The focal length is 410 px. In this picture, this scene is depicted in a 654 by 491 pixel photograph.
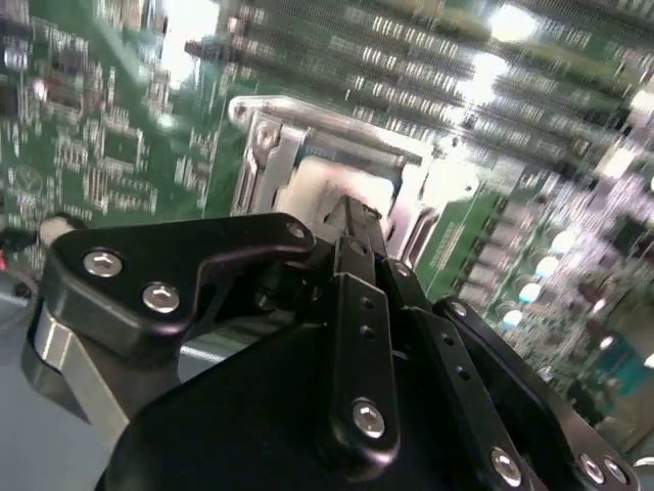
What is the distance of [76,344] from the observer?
0.220 feet

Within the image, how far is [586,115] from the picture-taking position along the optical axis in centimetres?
14.7

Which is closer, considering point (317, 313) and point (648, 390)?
point (317, 313)

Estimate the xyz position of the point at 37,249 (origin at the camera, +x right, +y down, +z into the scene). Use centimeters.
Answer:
(-13.9, 0.3, 19.3)

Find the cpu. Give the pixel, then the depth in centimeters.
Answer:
[319,188], 16.2 centimeters

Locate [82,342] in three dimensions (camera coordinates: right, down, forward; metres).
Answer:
(-0.040, 0.016, 0.067)

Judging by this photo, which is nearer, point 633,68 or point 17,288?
point 633,68

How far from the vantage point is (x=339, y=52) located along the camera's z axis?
0.144 metres

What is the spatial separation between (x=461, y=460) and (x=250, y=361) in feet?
0.129

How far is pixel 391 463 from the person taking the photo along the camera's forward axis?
6.0 centimetres

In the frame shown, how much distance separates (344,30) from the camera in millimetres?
141

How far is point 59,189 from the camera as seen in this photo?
0.179 metres

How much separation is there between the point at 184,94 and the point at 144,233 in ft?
0.311

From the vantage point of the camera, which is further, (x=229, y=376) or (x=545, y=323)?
(x=545, y=323)

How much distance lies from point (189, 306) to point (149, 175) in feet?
0.395

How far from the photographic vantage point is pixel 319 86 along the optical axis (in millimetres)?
150

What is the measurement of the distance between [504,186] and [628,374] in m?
0.116

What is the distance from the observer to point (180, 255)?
0.082 m
